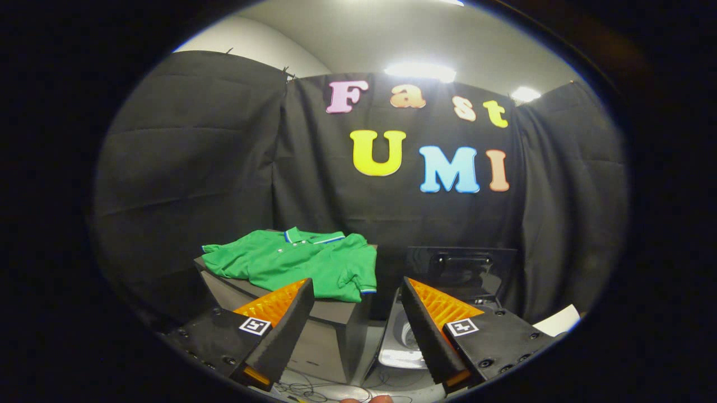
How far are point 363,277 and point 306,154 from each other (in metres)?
0.958

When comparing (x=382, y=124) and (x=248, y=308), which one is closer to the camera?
(x=248, y=308)

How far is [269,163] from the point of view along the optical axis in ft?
3.284

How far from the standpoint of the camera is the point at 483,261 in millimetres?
408

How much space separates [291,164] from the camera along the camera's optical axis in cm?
102.7

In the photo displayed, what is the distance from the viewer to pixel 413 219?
1014 millimetres

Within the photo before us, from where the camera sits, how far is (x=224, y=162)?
68.7 centimetres

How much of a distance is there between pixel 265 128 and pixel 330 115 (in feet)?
1.415

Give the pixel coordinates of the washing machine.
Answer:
(400, 341)

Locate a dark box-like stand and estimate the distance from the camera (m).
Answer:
(330, 330), 0.180 m

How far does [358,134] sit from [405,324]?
1.095m

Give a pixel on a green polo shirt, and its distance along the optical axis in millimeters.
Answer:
[297, 263], 307 millimeters

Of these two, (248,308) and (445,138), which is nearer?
(248,308)

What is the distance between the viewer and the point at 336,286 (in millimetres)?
234

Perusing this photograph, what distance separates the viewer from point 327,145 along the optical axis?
1006 mm

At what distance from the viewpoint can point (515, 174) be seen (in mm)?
854

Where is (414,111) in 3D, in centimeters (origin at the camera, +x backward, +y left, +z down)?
(-95.6, -31.6, -66.7)

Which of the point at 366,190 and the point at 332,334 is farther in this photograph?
the point at 366,190

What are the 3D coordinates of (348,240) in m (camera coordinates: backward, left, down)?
(-0.434, 0.037, 0.103)

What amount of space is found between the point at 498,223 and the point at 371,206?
85.5 centimetres
